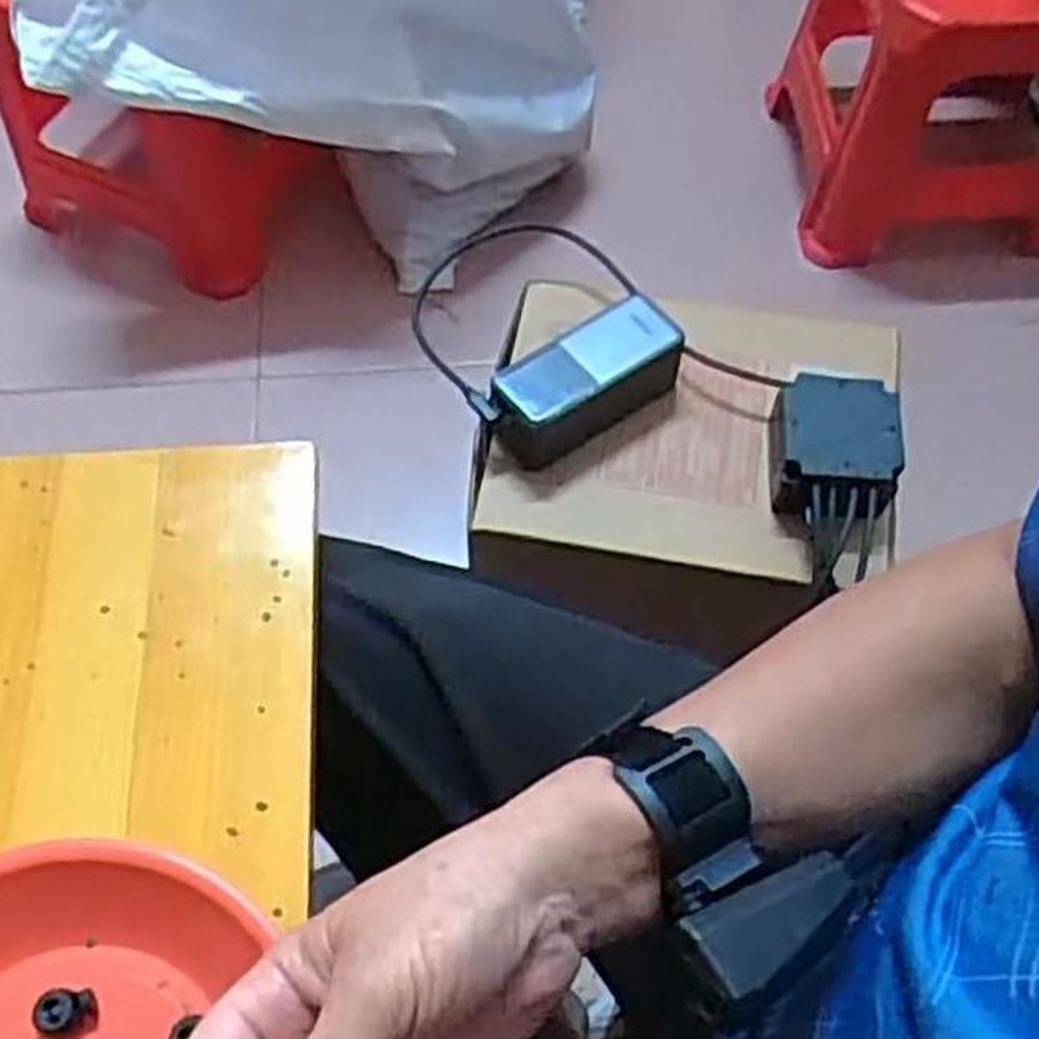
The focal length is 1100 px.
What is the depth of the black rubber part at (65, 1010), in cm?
42.6
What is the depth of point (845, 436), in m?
0.708
